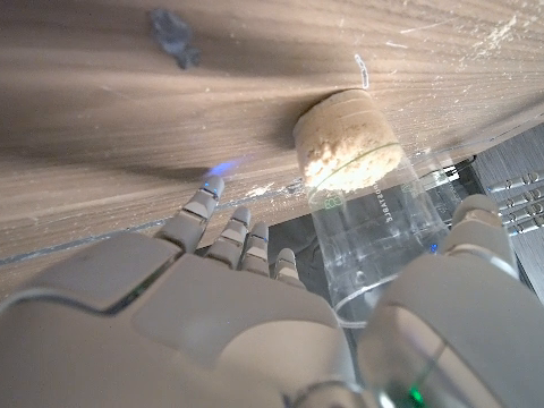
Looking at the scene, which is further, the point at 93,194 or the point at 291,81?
the point at 93,194

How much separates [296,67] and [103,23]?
0.251 feet

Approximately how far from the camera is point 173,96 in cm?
11.4

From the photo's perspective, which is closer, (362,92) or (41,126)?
(41,126)

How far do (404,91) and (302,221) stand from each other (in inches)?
18.68

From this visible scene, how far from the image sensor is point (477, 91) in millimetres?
251

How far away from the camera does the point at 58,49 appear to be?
8.1 cm

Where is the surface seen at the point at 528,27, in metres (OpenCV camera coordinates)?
(0.178, -0.112, 0.166)

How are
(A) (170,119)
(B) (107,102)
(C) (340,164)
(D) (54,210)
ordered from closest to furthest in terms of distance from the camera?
(B) (107,102)
(A) (170,119)
(C) (340,164)
(D) (54,210)

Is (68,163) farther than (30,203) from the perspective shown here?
No

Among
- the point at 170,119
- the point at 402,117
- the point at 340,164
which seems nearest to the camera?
the point at 170,119

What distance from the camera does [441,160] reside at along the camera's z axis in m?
0.636

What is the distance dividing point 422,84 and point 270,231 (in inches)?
18.16

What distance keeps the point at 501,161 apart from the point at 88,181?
2288 millimetres

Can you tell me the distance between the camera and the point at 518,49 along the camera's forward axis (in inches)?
7.52

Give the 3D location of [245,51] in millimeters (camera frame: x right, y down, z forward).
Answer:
(-10, -56, 104)

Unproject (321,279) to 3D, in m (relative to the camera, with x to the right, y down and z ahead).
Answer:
(0.126, 0.175, 0.619)

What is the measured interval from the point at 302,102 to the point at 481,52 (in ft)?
0.461

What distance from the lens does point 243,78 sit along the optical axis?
118 millimetres

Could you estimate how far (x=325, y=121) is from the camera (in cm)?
15.2

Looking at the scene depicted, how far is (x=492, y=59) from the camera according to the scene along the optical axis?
192mm

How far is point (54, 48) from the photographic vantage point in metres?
0.080

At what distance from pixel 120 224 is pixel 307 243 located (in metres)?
0.464
